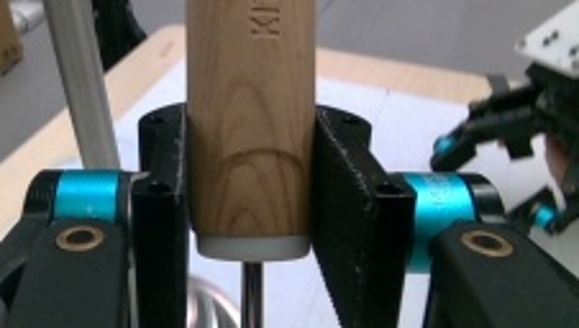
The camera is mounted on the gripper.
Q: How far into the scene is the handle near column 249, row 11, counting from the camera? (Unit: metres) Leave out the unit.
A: 0.082
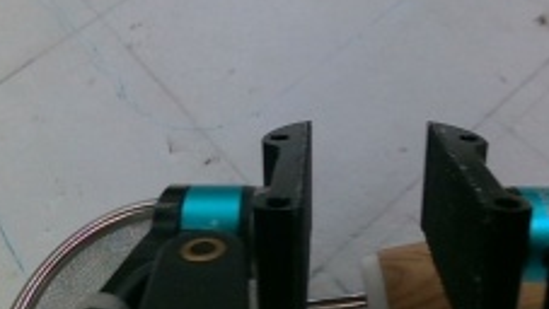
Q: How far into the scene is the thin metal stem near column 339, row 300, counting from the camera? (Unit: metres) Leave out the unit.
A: 0.132
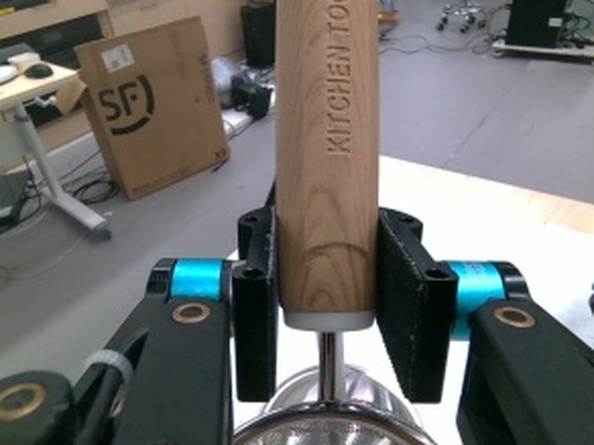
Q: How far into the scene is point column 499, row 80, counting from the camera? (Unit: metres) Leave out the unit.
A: 2.635
